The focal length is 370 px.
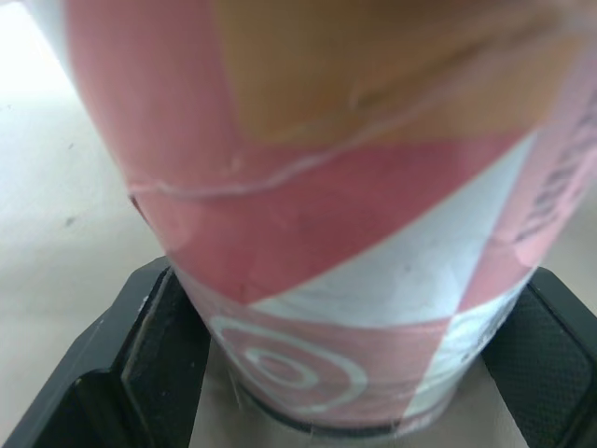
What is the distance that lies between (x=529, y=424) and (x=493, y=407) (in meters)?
0.010

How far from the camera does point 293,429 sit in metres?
0.071

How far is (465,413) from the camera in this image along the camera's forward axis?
7.5 cm

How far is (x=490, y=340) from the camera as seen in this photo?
0.073 m

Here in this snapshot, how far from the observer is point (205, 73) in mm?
57

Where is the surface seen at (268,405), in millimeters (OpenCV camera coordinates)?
(-6, 36, 73)

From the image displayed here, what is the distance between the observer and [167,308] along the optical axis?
6.5 centimetres

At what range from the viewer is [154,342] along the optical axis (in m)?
0.060

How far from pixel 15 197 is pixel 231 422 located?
12.1 cm

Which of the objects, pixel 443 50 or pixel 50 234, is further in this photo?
pixel 50 234

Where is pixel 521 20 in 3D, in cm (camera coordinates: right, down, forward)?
(3.9, -3.5, 6.2)

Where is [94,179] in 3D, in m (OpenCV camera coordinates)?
(-0.079, -0.018, 0.140)

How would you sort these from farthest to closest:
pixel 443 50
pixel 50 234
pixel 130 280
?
pixel 50 234, pixel 130 280, pixel 443 50

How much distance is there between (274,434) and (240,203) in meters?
0.047

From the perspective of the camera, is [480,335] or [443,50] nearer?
[443,50]

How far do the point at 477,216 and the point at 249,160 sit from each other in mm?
38

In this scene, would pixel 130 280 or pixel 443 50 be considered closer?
pixel 443 50

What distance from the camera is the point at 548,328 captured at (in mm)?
63

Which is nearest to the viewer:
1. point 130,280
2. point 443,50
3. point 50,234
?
point 443,50

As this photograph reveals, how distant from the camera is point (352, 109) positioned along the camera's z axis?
56 mm

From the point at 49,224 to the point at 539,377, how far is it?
0.476 ft

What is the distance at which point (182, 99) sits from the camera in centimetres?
5.7

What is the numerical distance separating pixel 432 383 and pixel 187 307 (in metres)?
0.048
